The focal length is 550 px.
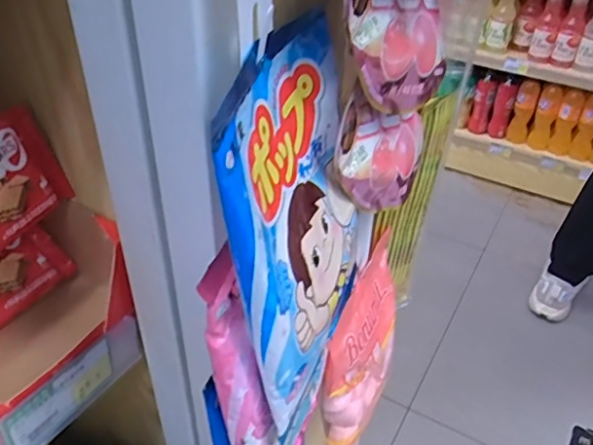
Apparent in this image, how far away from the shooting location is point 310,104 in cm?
28.7

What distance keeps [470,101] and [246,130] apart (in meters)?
1.835

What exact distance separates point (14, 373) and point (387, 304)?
0.296 meters

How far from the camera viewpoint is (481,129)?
1.951m

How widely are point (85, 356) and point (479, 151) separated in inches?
70.15

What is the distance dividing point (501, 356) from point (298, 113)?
1320 millimetres

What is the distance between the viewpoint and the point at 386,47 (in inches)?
11.36

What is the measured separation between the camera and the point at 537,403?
1.390 m

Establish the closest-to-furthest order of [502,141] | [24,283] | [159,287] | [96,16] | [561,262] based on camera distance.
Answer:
[96,16] → [159,287] → [24,283] → [561,262] → [502,141]

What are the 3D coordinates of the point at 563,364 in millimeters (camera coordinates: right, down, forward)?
(664, 354, 1364)

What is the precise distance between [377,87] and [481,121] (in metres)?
1.773

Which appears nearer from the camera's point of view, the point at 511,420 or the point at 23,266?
the point at 23,266

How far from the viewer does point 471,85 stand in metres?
1.915

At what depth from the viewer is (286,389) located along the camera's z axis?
27.3 centimetres

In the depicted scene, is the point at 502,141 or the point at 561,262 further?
the point at 502,141

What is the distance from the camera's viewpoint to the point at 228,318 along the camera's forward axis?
0.243 meters

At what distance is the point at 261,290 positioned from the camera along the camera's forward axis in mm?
228

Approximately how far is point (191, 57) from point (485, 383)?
4.669 ft

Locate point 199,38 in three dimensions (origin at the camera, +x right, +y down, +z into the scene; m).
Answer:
(-0.037, -0.071, 0.213)

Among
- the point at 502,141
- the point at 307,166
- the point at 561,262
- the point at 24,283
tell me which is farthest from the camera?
the point at 502,141

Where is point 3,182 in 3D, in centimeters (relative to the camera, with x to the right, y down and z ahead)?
(-16.0, -2.2, 30.7)

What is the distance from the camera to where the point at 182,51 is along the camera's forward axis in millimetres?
219

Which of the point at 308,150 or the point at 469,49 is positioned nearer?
the point at 308,150
